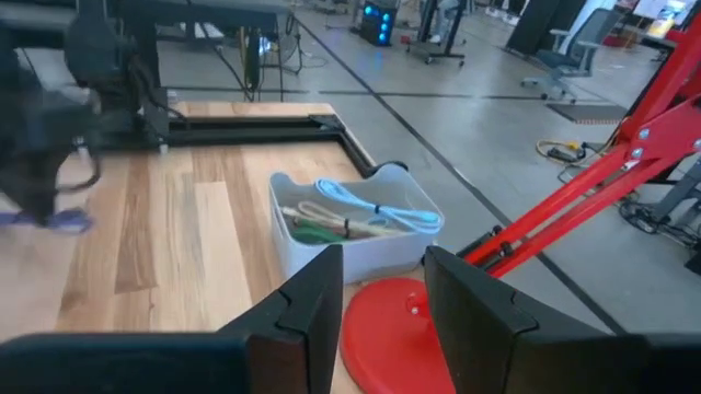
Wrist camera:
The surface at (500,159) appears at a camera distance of 2.99 meters.
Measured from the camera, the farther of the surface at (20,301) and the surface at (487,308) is the surface at (20,301).
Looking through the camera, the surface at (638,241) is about 2.42 meters away.
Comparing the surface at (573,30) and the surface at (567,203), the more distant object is the surface at (573,30).
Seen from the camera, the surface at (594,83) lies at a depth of 5.06 meters.
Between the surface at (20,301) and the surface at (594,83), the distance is 6.29 meters.
